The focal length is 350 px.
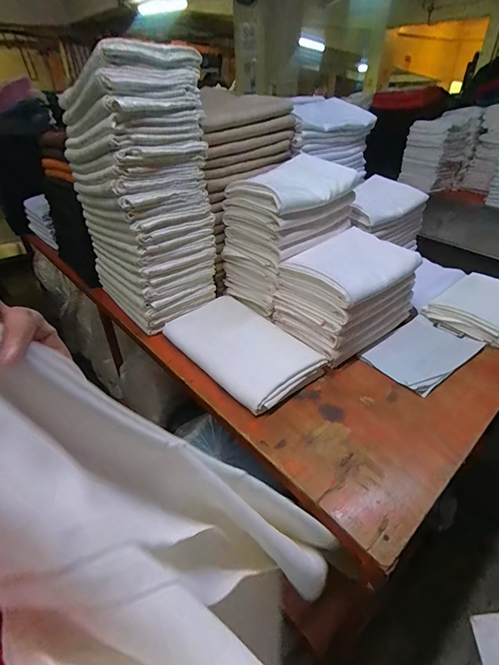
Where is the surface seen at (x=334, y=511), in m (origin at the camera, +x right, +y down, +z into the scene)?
(0.159, 0.334, 0.647)

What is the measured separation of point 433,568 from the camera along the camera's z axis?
52.79 inches

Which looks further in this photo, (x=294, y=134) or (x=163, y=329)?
(x=294, y=134)

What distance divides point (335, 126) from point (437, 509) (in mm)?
1449

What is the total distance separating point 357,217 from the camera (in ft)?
3.927

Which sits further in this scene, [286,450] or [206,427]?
[206,427]

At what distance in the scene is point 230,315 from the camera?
1132 mm

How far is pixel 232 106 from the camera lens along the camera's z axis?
1.016 m

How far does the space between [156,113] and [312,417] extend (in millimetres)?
843

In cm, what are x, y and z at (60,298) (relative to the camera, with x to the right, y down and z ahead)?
(-105.3, -18.9, 192.6)

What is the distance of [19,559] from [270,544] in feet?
1.234

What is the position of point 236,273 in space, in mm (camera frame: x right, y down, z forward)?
(-45, -210, 1228)

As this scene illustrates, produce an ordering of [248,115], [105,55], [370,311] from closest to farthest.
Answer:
1. [105,55]
2. [370,311]
3. [248,115]

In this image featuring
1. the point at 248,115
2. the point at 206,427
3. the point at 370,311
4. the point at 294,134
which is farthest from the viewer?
the point at 206,427

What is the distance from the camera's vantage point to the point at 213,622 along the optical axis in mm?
211

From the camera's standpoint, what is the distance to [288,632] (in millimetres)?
1080

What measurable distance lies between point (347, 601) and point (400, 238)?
4.231ft

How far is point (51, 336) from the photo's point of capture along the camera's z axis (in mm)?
250

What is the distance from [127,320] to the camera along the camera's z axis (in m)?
1.191

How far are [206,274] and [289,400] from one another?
50.4 centimetres

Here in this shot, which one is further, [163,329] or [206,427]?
[206,427]

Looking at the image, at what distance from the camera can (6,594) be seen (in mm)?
173

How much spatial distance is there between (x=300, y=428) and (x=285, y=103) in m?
1.057
